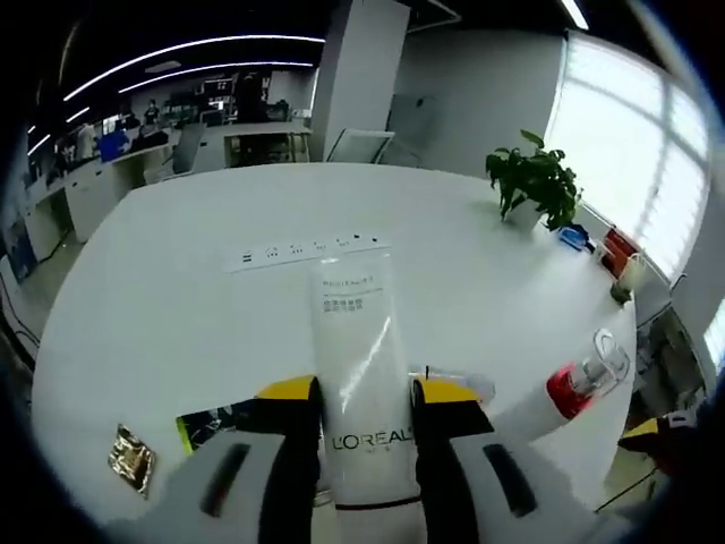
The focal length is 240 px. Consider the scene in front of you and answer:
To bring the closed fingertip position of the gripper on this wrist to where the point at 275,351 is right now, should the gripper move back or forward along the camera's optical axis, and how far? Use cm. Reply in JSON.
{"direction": "forward", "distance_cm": 11.3}

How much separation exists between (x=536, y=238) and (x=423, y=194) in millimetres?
444

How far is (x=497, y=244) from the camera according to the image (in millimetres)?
560

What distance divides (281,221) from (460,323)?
1.247 ft

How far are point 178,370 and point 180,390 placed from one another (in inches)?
1.02

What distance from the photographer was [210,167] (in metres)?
1.53

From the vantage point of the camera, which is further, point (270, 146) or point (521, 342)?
point (270, 146)

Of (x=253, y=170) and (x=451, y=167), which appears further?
(x=451, y=167)

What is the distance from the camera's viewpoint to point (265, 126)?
2185 millimetres

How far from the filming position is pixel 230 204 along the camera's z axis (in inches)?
19.37

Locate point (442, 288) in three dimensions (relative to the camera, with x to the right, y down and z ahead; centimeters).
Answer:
(12.1, 2.8, 37.4)

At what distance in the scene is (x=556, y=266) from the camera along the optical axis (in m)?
0.55

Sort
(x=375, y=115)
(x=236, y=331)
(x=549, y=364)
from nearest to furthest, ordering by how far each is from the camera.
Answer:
(x=236, y=331) < (x=549, y=364) < (x=375, y=115)

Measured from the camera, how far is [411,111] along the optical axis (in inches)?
110.17

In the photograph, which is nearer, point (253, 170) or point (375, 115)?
point (253, 170)

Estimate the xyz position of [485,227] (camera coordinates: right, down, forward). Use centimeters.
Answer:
(34.8, -12.9, 63.7)

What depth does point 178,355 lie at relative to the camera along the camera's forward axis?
196mm

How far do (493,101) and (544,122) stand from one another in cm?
63.8

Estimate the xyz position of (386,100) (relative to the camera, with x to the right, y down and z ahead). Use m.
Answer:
(0.229, -2.017, 2.301)

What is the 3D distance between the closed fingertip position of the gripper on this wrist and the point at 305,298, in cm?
20.1

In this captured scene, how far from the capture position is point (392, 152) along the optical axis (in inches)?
131.24

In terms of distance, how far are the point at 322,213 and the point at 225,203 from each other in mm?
249

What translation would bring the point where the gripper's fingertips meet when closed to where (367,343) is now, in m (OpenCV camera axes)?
(0.003, -0.014, -0.007)

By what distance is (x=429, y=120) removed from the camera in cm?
260.1

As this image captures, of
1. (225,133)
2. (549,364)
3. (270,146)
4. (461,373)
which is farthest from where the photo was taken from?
(270,146)

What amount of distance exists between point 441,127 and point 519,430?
312.1cm

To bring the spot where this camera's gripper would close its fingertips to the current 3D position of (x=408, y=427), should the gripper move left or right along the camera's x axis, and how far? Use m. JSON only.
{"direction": "right", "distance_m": 0.021}
